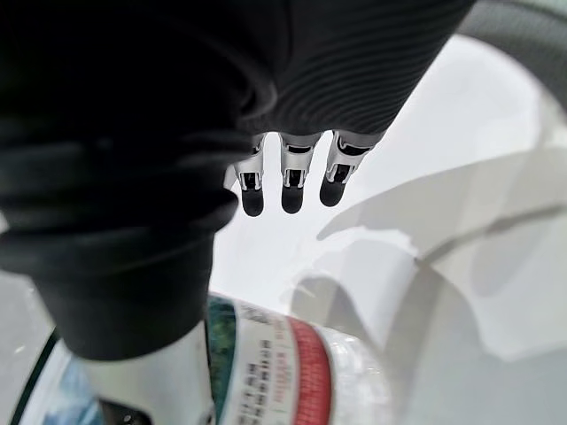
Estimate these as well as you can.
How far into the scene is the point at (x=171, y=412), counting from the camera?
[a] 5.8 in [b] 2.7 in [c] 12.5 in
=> b
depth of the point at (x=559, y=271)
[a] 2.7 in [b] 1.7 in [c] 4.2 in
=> c
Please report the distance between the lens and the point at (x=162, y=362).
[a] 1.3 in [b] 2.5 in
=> b
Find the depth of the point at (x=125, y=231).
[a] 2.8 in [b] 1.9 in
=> b
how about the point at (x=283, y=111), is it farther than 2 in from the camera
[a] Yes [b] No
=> a
